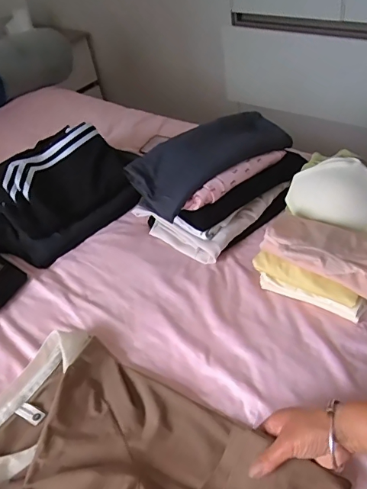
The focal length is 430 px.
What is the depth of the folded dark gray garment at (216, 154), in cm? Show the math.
Endpoints: (143, 200), (270, 121)
Actual size ~ 28.4 cm
Apparent size = sqrt((270 - 143)**2 + (200 - 121)**2) = 150 px
Distance from the camera = focal length * actual size / apparent size = 430 * 28.4 / 150 = 81.4 cm
